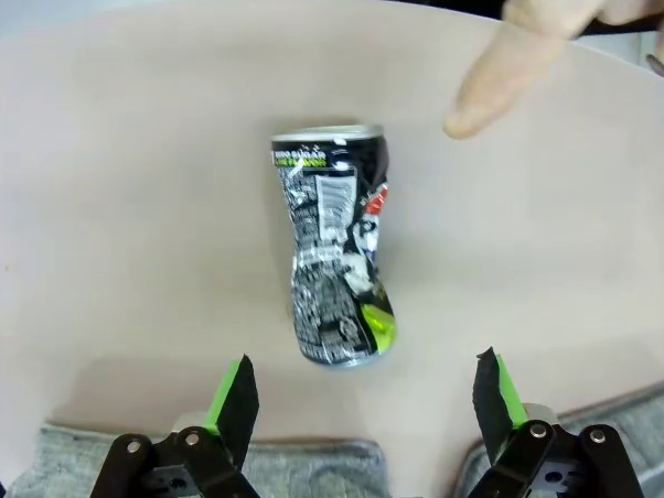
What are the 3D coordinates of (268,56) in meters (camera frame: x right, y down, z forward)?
(-0.032, -0.096, 0.183)

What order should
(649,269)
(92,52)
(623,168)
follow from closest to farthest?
(92,52) < (623,168) < (649,269)

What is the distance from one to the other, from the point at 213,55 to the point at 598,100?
0.750ft

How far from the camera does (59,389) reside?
0.226 metres

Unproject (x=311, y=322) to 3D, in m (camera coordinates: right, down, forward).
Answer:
(-0.009, 0.033, 0.180)

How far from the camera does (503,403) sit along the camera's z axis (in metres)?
0.103

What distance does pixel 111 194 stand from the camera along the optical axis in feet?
0.638

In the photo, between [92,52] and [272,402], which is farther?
[272,402]

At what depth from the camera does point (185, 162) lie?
195mm

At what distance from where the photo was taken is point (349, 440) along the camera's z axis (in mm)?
256

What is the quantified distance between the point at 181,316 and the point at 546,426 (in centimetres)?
19.5

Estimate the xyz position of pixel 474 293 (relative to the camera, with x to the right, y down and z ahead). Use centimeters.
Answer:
(8.7, 2.7, 23.1)

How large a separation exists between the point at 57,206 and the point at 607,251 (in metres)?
0.353

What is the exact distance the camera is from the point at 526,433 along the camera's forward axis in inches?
3.48

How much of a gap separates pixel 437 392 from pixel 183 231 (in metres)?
0.190

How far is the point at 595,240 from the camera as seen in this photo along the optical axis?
9.04 inches

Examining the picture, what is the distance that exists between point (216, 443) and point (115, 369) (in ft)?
0.561

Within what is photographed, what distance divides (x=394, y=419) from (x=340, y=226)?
0.513 feet

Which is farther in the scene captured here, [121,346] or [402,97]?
[121,346]

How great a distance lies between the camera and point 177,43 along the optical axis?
0.176m

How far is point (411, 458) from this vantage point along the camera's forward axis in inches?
10.58

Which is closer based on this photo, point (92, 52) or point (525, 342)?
point (92, 52)

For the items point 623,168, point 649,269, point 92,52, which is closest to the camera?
point 92,52
